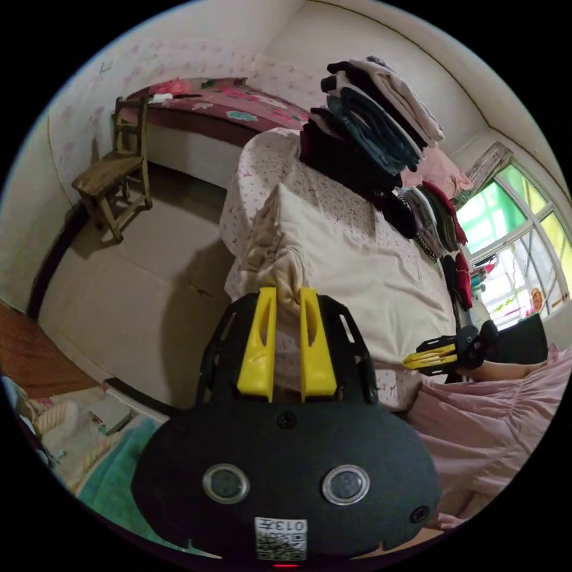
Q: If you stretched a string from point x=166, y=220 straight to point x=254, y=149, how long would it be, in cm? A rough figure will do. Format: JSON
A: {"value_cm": 104}
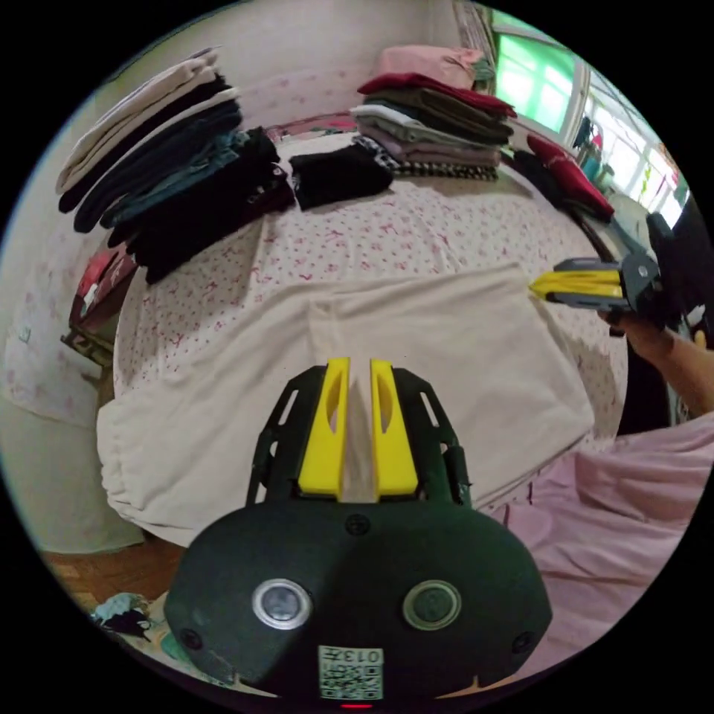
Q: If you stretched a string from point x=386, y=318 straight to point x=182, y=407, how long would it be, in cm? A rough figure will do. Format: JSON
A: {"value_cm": 32}
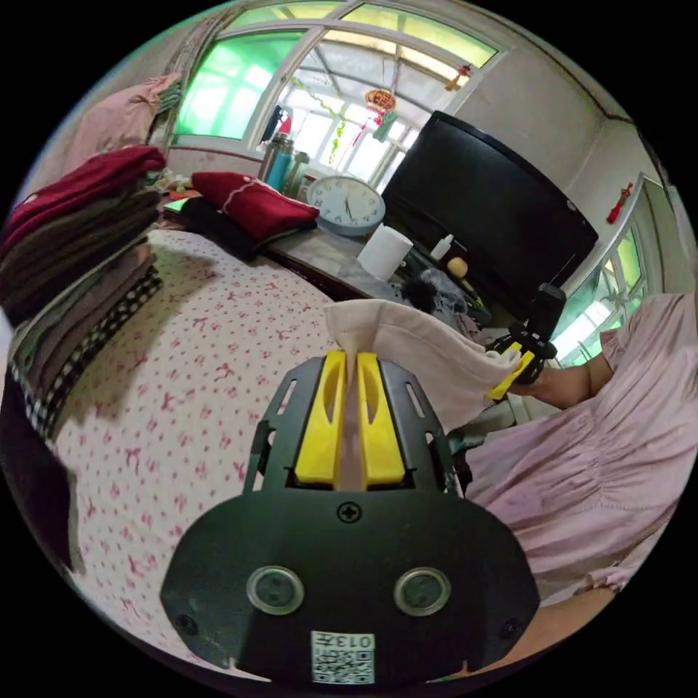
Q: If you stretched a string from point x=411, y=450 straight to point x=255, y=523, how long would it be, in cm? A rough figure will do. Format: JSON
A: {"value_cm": 6}
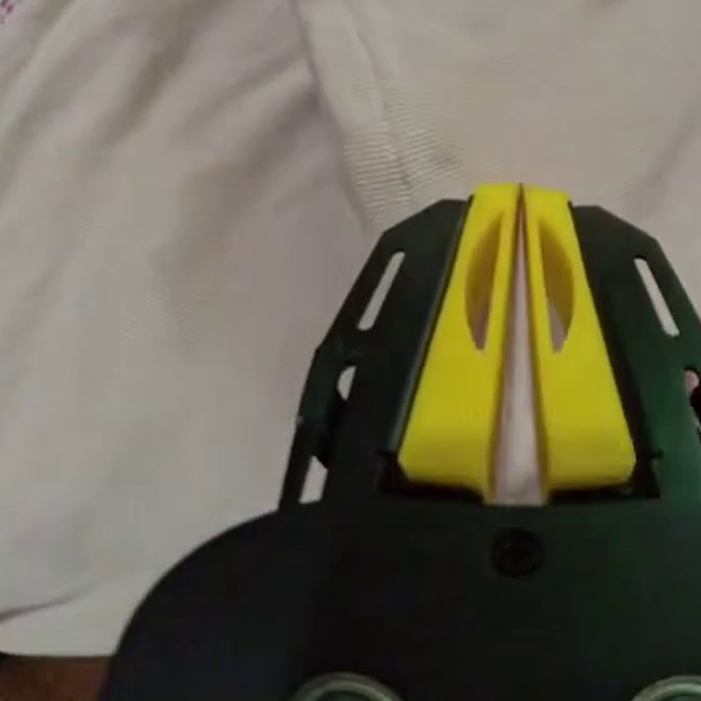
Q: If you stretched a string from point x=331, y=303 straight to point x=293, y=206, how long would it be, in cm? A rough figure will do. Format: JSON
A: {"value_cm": 5}
